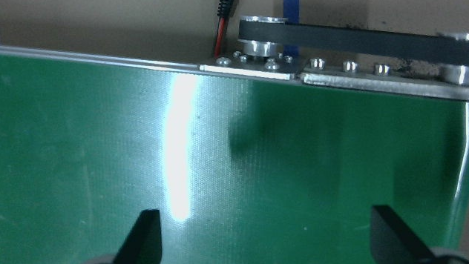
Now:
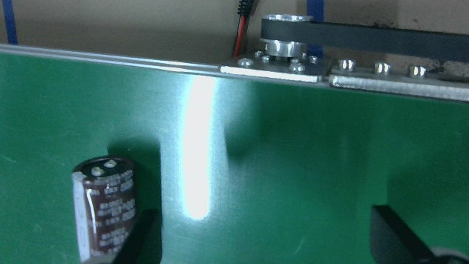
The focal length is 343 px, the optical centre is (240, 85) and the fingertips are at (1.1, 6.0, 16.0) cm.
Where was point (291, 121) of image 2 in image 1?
[266, 117]
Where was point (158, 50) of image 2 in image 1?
[140, 50]
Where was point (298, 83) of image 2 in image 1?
[273, 80]
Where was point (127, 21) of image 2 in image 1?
[109, 21]
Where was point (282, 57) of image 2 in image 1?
[259, 57]
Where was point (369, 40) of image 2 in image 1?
[342, 41]
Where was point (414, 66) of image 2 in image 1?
[379, 64]
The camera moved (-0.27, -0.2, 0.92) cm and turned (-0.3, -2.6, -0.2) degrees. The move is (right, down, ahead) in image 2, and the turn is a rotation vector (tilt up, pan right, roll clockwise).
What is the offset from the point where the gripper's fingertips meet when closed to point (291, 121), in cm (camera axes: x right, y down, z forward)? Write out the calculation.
Match in image 1: (266, 117)
Lens distortion: small
Without the rotation = (266, 117) rotated by (0.3, 2.6, 0.2) degrees = (282, 115)
Parallax in x = 282 - 291 = -9 px, too small to triangulate
Depth by eye ≈ 15.6 cm
Right of the camera = (x - centre x) · depth / focal length = (291 - 240) · 15.6 / 343 = 2.3 cm
Down from the camera = (y - centre y) · depth / focal length = (121 - 85) · 15.6 / 343 = 1.6 cm
From the fingertips = (right, down, depth) - fingertips = (2.3, 1.6, 15.6) - (1.1, 6.0, 16.0) = (1.2, -4.4, -0.4) cm
Would the fingertips close on that exact spot? no
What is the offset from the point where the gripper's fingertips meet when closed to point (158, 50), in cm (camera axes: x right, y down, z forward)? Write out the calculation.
Match in image 1: (140, 50)
Lens distortion: small
Without the rotation = (140, 50) rotated by (0.3, 2.6, 0.2) degrees = (157, 48)
Parallax in y = 48 - 50 = -2 px, too small to triangulate
Depth by eye ≈ 24.3 cm
Right of the camera = (x - centre x) · depth / focal length = (158 - 240) · 24.3 / 343 = -5.8 cm
Down from the camera = (y - centre y) · depth / focal length = (50 - 85) · 24.3 / 343 = -2.5 cm
From the fingertips = (right, down, depth) - fingertips = (-5.8, -2.5, 24.3) - (1.1, 6.0, 16.0) = (-6.9, -8.5, 8.3) cm
Would the fingertips close on that exact spot? no
